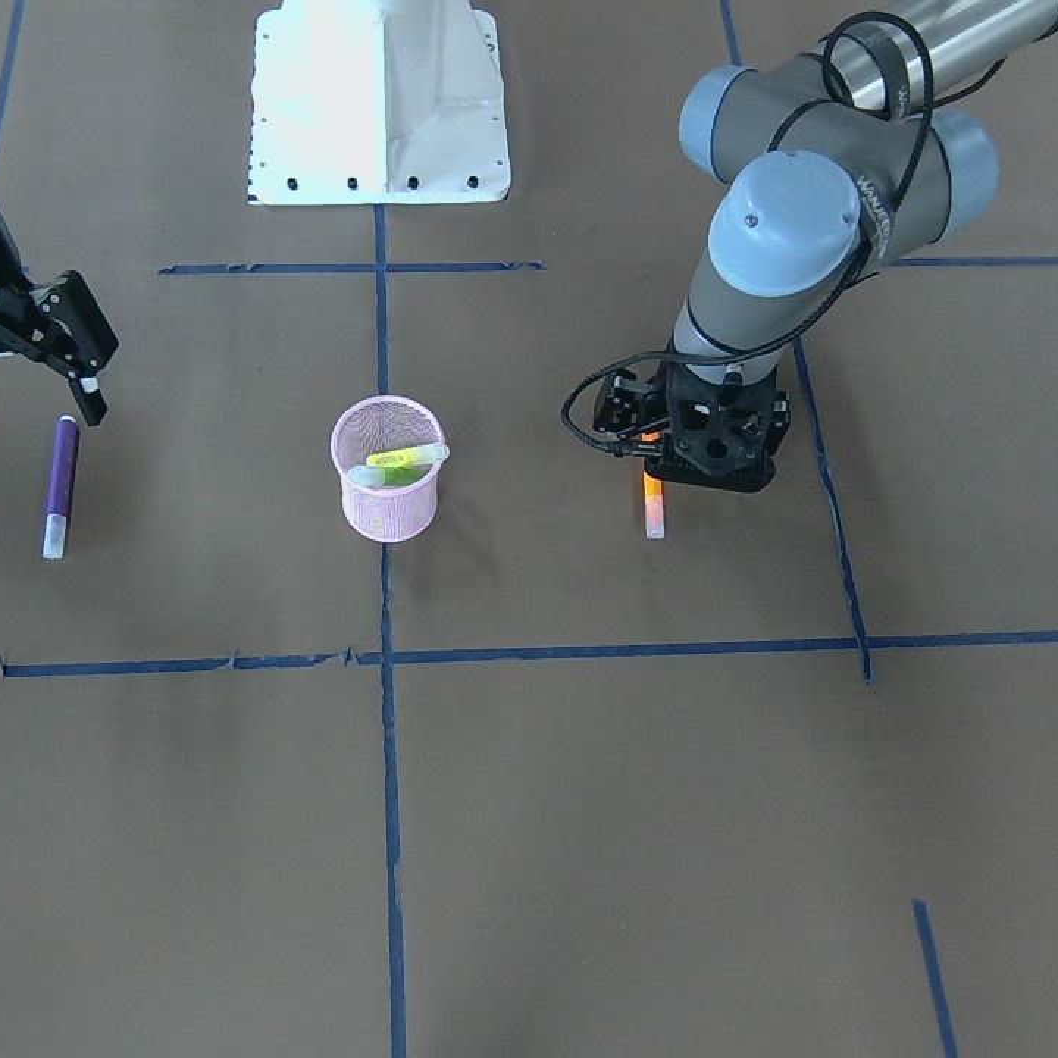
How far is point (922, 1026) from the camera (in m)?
0.731
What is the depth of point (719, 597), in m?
0.869
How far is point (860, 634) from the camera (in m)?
0.861
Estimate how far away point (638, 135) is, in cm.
107.7
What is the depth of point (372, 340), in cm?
96.1
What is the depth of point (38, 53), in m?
1.090
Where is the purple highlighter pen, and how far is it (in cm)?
(63, 468), 88.1 cm
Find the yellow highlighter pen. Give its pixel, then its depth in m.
(396, 457), 0.841 m
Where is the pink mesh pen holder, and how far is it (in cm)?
(369, 426), 85.7 cm
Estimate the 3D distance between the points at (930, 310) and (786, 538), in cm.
31.1
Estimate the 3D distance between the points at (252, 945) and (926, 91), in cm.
79.2
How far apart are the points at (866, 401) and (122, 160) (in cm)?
77.6
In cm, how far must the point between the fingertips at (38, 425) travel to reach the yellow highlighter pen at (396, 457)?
27.5
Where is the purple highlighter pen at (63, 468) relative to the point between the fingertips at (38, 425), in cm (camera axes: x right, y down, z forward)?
-4.9, 1.8, 17.1
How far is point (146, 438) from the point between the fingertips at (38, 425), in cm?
20.2
